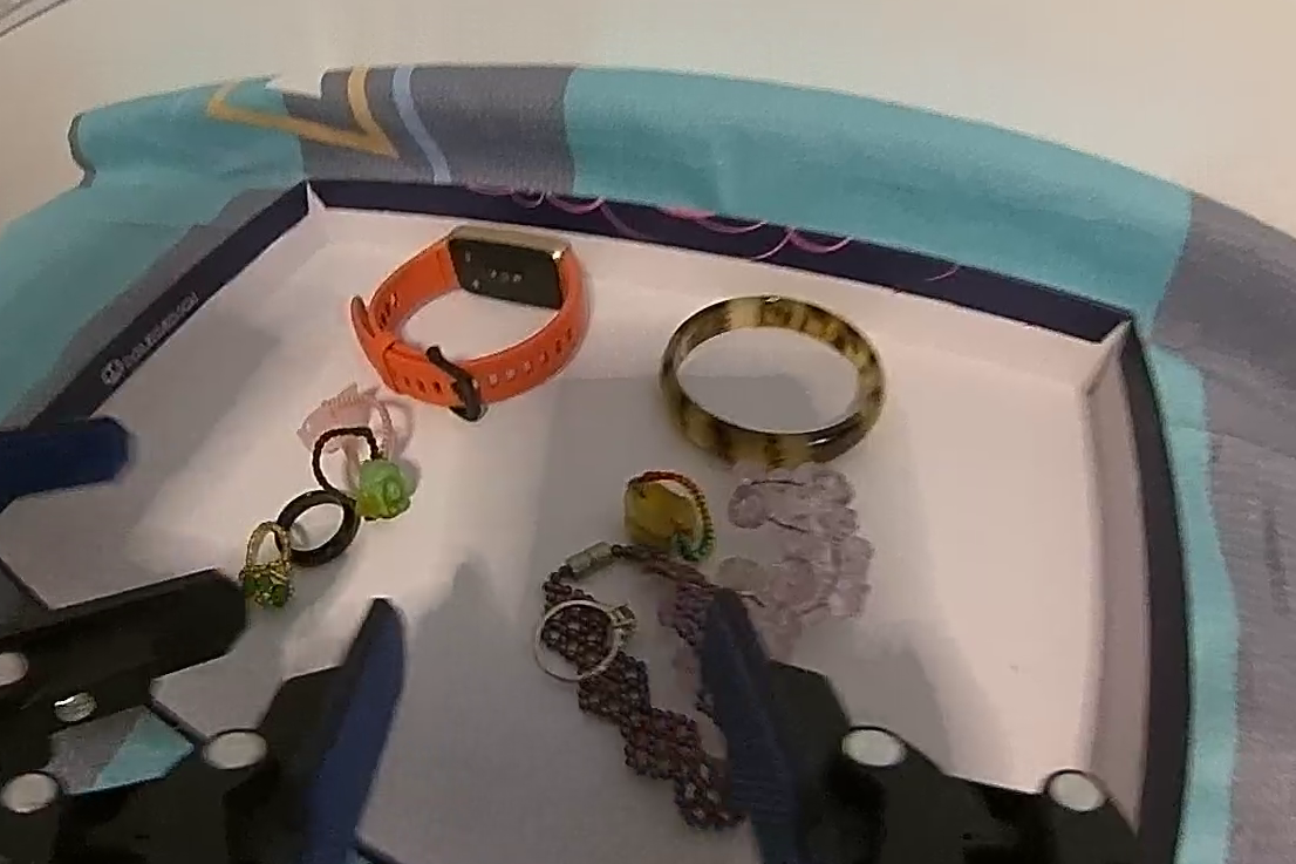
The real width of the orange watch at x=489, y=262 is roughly 67 mm.
